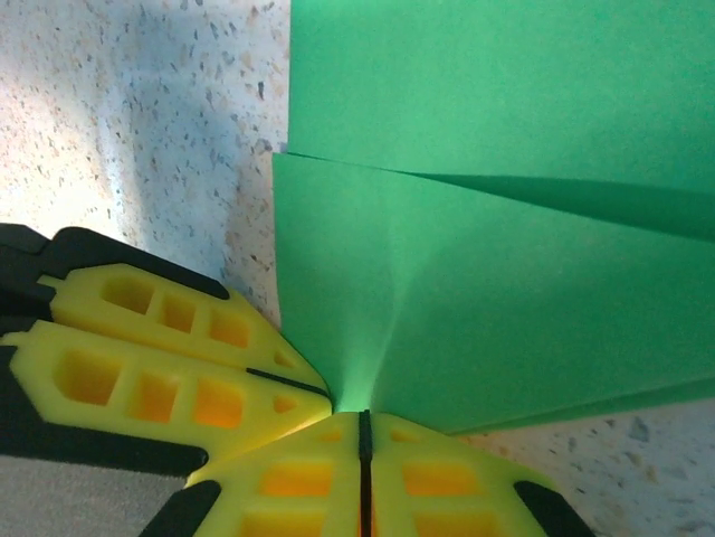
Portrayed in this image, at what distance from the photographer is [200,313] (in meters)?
0.100

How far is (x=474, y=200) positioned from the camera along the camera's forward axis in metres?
0.067

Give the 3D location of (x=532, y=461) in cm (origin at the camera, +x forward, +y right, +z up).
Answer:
(7.6, 3.0, -3.3)

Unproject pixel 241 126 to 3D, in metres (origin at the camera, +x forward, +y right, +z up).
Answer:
(0.102, -0.028, 0.034)

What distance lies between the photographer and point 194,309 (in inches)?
4.00

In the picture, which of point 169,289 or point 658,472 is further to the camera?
point 169,289

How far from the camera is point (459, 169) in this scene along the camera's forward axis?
0.069 meters

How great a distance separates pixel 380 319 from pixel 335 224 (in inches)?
0.83

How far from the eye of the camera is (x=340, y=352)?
0.098m

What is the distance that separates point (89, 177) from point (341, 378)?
0.137 meters

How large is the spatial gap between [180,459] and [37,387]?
0.025 meters

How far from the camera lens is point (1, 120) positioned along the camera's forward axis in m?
0.224

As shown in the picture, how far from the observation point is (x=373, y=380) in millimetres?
92

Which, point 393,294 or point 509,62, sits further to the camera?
point 393,294

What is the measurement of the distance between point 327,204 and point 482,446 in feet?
0.183

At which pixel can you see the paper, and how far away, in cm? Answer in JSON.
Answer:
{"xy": [504, 223], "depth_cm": 6.4}

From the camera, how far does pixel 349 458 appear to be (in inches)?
2.73
